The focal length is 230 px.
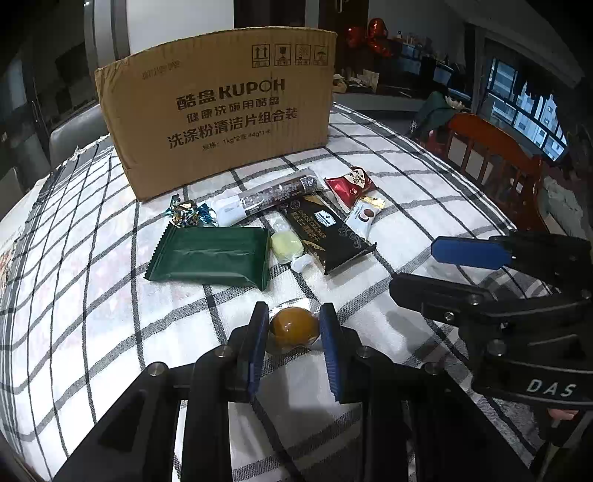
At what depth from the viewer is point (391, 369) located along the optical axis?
0.067 meters

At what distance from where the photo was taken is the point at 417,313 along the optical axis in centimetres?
13.6

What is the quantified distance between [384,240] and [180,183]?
0.206 metres

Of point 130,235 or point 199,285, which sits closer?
point 199,285

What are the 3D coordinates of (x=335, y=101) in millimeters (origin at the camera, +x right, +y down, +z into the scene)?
(411, -1486, 1854)

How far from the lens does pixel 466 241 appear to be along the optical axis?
4.53 inches

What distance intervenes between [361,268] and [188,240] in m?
0.129

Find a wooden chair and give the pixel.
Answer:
[493, 156]

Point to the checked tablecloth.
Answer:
(93, 304)

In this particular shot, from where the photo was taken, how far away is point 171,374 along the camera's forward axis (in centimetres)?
6.5

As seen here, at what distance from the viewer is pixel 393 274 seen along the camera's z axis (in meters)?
0.155

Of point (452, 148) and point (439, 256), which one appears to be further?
point (452, 148)

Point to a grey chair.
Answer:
(74,137)

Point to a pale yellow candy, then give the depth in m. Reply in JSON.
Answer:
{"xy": [285, 245], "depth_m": 0.159}

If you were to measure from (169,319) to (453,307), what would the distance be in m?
0.159

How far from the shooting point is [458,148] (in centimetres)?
40.3

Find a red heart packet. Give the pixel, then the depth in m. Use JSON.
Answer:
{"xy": [352, 185], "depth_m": 0.189}

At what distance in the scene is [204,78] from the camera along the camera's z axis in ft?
0.461

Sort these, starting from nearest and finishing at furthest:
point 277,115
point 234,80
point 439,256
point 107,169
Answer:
1. point 439,256
2. point 234,80
3. point 277,115
4. point 107,169

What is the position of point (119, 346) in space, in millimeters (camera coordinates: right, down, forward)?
(-120, 65, 113)

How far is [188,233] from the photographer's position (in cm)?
16.2

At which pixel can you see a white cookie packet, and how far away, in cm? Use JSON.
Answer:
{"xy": [365, 217], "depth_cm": 17.8}

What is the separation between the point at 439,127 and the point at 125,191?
0.596m
